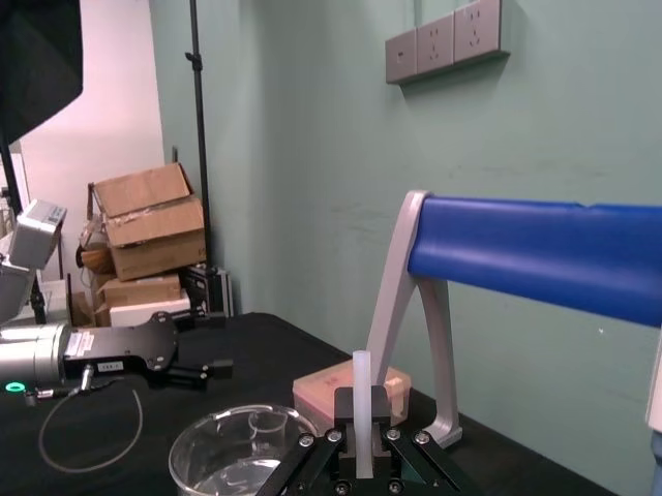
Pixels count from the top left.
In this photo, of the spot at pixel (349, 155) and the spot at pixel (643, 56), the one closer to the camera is the spot at pixel (643, 56).
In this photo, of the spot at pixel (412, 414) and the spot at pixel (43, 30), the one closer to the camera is the spot at pixel (412, 414).
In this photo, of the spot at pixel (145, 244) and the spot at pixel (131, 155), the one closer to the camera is the spot at pixel (145, 244).
